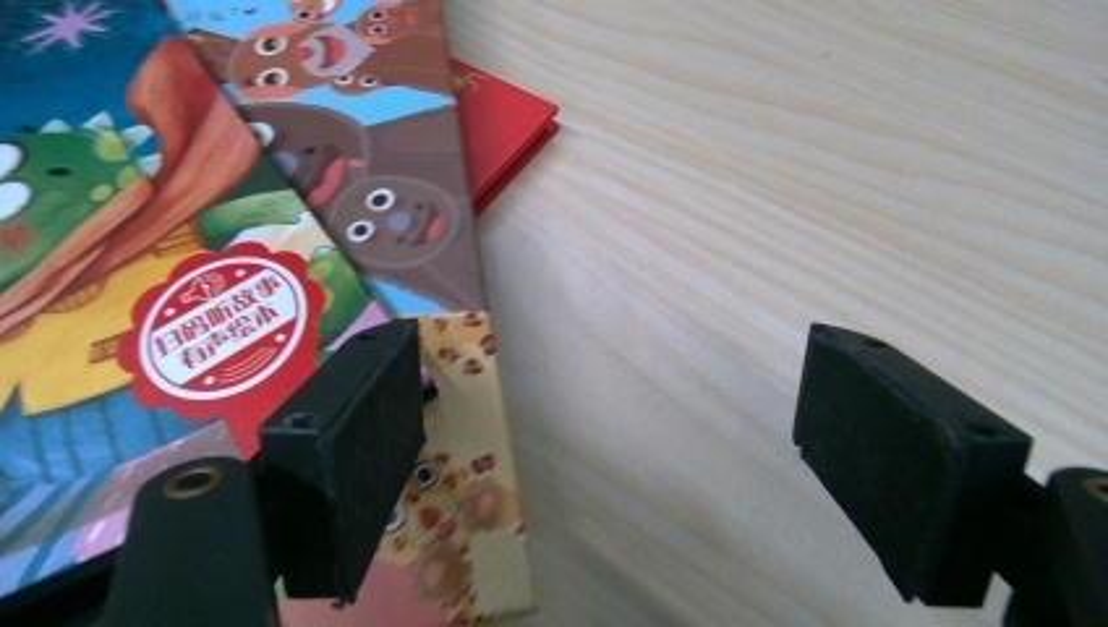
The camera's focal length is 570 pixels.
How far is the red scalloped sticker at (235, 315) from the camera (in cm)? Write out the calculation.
Real size ≈ 3.7 cm
Edge pixels: (184, 417), (268, 252)
Apparent size = √((268 − 184)² + (417 − 252)²) = 185 px
Depth = focal length × real size / apparent size = 570 × 3.7 / 185 = 11.4 cm
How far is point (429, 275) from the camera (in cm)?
12.1
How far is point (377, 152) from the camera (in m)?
0.138
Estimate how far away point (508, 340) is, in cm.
14.8
